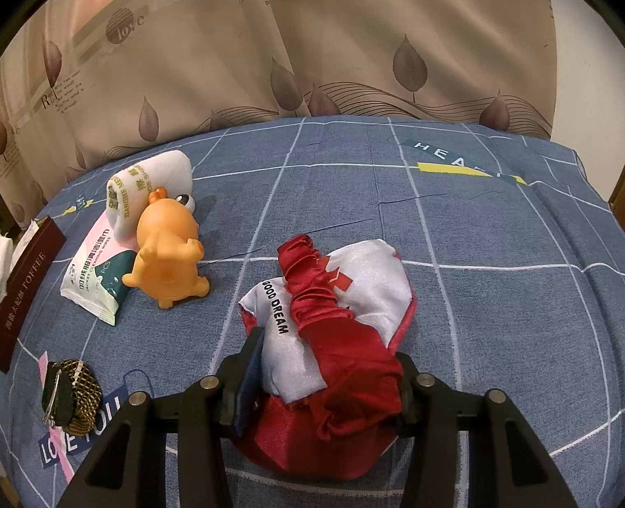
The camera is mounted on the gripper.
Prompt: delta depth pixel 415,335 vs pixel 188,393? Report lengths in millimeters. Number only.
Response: 52

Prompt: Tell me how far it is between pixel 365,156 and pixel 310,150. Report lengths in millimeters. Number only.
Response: 61

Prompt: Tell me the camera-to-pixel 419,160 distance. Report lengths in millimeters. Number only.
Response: 231

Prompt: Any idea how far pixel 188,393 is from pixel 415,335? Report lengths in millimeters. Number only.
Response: 105

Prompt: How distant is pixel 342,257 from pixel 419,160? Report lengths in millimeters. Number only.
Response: 178

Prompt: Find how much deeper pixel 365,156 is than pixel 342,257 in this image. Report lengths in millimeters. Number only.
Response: 126

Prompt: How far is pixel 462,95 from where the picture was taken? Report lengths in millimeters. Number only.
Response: 277

